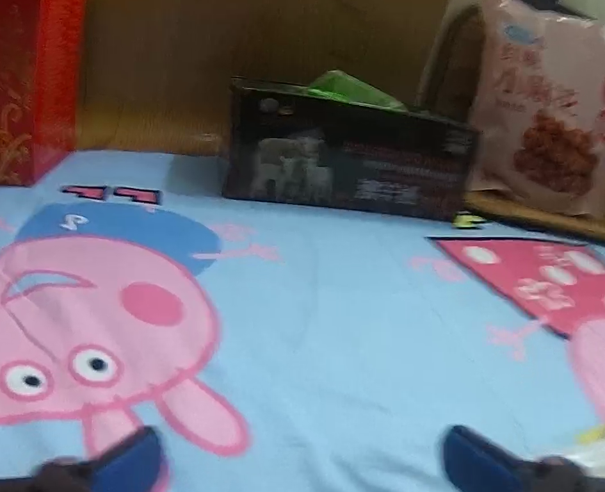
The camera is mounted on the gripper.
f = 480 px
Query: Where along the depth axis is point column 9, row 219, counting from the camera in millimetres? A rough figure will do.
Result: 268 mm
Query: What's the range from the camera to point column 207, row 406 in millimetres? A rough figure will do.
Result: 167 mm
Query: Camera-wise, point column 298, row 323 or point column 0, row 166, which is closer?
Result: point column 298, row 323
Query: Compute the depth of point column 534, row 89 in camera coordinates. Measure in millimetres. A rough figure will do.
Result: 444 mm
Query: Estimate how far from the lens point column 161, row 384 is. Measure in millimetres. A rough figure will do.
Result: 172 mm
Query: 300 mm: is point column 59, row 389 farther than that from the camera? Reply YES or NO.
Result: NO
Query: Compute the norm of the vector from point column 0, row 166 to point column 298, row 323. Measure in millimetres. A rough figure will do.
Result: 271 mm
